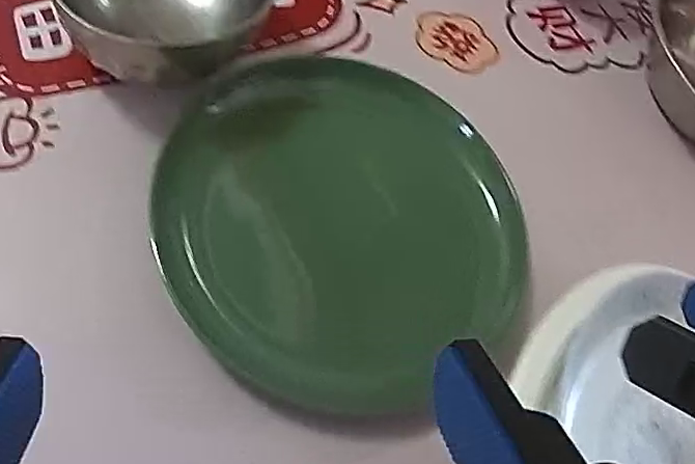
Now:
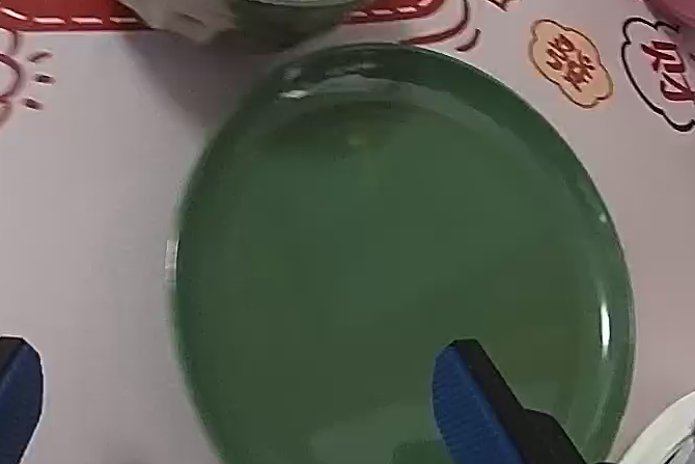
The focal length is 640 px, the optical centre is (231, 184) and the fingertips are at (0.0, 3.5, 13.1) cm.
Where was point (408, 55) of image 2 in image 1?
[302, 62]
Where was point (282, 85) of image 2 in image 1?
[206, 102]
